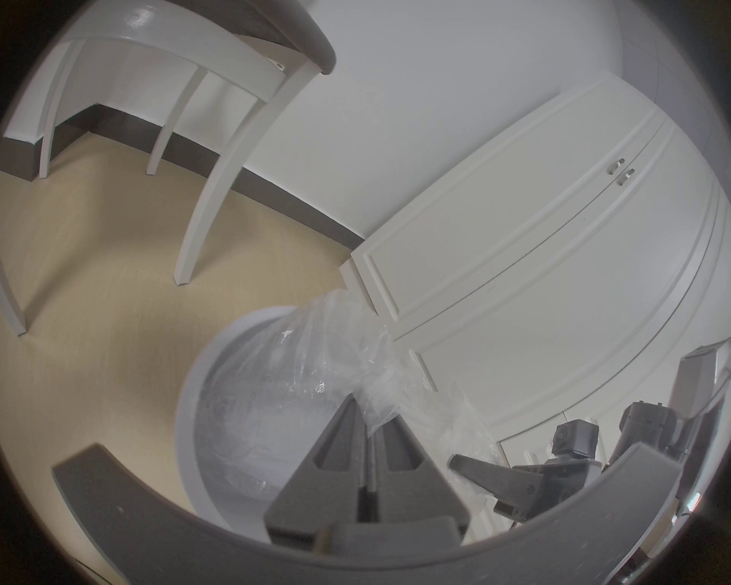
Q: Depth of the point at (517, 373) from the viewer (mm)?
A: 399 millimetres.
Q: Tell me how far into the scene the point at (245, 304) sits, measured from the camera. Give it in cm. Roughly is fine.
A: The camera is 40 centimetres from the point at (245, 304).
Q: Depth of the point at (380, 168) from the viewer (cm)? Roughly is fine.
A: Roughly 73 centimetres.
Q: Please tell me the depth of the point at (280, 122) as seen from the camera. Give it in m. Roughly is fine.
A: Somewhere near 0.46 metres.
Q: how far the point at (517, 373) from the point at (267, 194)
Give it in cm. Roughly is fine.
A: Roughly 97 centimetres in a straight line.
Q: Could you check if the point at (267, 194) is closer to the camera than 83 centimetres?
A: Yes
